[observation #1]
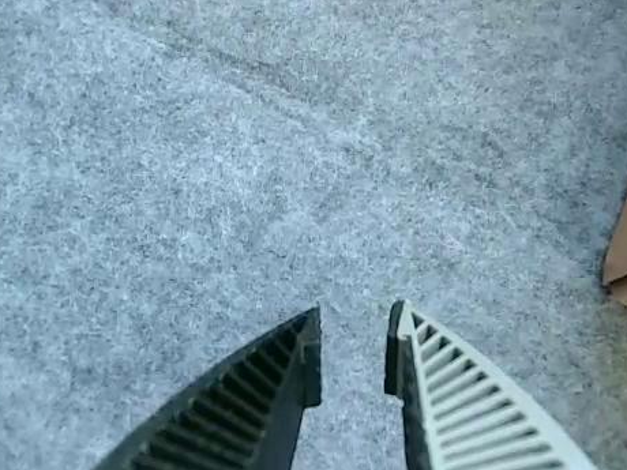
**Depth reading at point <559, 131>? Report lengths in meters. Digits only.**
0.169

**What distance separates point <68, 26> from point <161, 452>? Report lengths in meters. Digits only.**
0.130

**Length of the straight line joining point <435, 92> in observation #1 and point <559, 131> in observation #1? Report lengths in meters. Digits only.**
0.037

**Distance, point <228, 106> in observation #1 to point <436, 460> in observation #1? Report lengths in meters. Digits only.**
0.114

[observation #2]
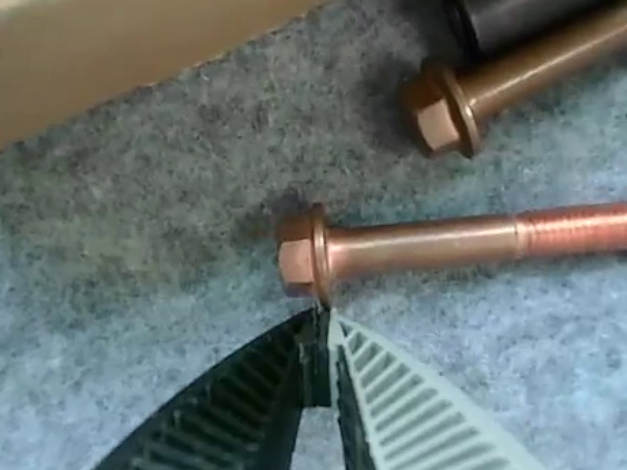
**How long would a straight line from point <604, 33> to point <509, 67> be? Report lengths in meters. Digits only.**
0.018

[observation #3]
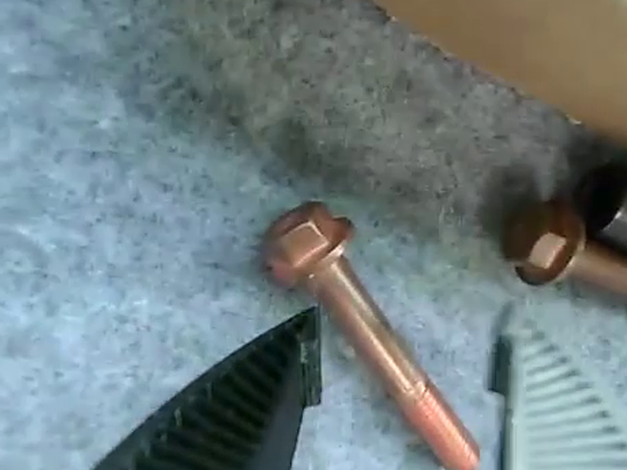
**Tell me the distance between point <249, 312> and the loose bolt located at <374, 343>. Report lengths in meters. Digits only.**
0.027

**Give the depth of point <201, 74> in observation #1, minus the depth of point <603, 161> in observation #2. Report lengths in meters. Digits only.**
0.056

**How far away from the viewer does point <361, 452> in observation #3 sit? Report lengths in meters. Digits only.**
0.137

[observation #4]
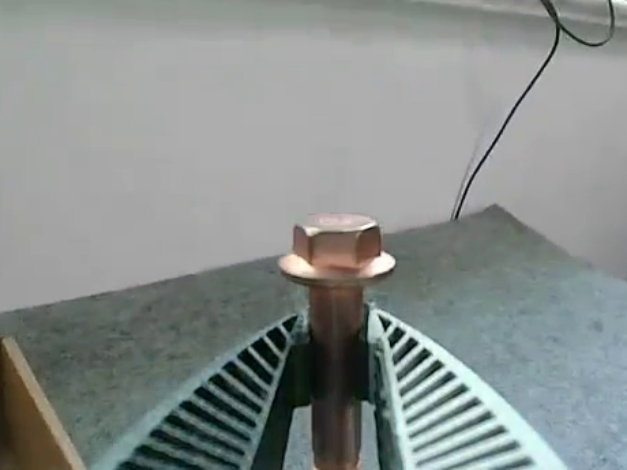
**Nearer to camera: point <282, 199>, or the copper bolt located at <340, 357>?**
copper bolt located at <340, 357>

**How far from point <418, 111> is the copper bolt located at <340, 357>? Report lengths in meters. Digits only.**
0.488

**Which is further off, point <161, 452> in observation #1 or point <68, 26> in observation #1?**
point <68, 26> in observation #1

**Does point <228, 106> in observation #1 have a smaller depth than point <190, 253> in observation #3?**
nope

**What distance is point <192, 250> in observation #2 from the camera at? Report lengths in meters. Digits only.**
0.127

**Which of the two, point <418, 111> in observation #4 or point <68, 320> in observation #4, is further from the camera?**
point <418, 111> in observation #4

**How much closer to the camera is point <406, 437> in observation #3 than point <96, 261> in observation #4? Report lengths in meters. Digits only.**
0.296

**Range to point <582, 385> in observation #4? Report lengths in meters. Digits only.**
0.442

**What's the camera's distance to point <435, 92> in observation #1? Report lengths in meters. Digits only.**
0.172

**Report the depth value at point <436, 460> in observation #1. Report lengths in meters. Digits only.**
0.085

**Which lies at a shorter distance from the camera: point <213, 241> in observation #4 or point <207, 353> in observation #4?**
point <207, 353> in observation #4

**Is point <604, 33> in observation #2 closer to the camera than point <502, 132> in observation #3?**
yep

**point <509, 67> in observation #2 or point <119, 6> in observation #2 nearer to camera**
point <119, 6> in observation #2

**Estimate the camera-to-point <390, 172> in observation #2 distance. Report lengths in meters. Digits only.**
0.121

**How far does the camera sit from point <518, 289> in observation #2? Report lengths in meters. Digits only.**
0.120

